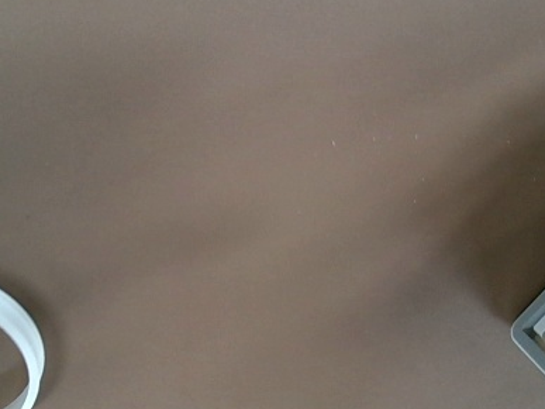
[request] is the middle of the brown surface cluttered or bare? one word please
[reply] bare
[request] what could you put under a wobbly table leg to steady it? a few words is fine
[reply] a folded piece of cardboard
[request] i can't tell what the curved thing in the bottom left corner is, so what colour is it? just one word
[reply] white
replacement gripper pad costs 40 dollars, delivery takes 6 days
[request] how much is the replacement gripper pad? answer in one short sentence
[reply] the replacement gripper pad costs 40 dollars.
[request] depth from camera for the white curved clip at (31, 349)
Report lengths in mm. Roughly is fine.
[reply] 398 mm
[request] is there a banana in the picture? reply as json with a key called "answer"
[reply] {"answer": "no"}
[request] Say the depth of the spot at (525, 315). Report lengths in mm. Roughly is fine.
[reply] 484 mm
